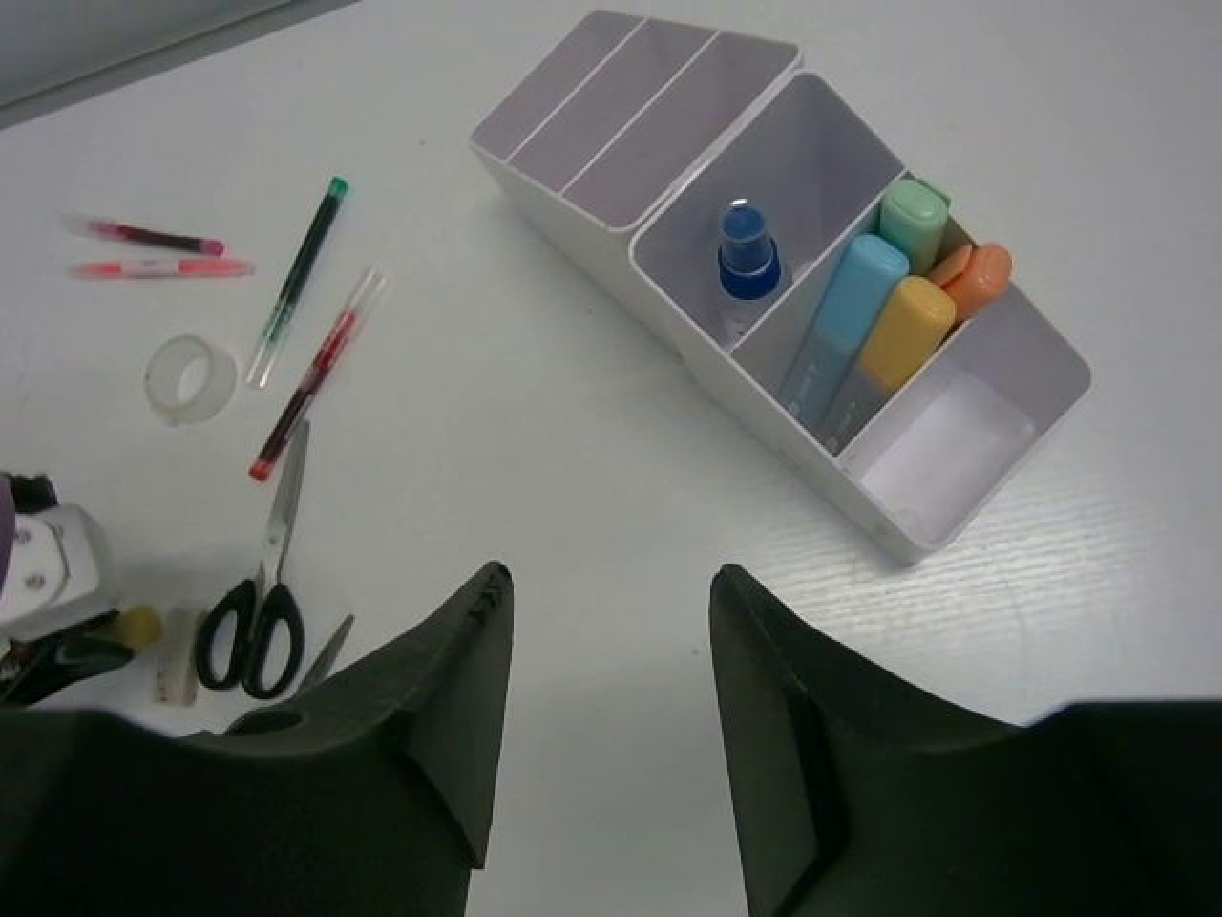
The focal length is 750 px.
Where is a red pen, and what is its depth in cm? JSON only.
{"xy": [367, 291], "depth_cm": 44.9}
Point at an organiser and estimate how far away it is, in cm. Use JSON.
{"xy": [652, 123], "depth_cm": 30.4}
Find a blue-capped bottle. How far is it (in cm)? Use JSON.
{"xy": [753, 276], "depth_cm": 27.7}
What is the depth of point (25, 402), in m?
0.500
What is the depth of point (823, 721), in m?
0.072
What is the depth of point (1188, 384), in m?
0.329
